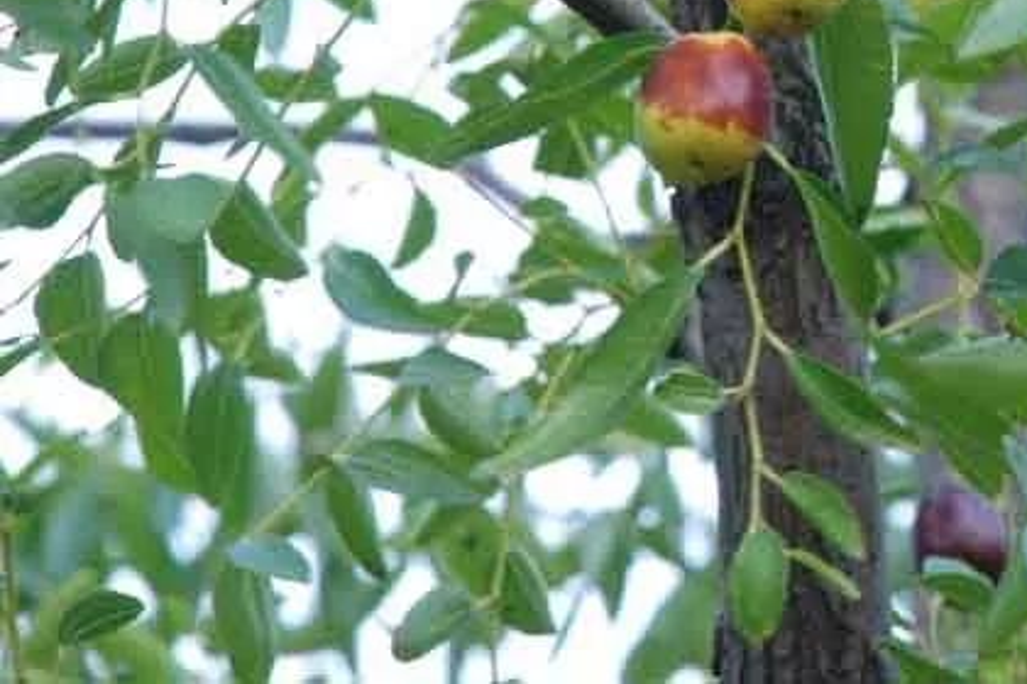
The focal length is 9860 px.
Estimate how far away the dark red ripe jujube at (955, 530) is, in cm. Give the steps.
Endpoints: (914, 518), (1010, 540)
True size: about 2.1 cm
Size in the image = sqrt((1010 - 914)^2 + (540 - 518)^2) = 98 px
Depth = focal length * true size / size in the image = 9860 * 2.1 / 98 = 211.3 cm
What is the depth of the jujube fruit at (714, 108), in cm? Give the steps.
Endpoints: (703, 32), (703, 185)
True size: about 2.8 cm
Size in the image = 185 - 32 = 153 px
Depth = focal length * true size / size in the image = 9860 * 2.8 / 153 = 180.4 cm
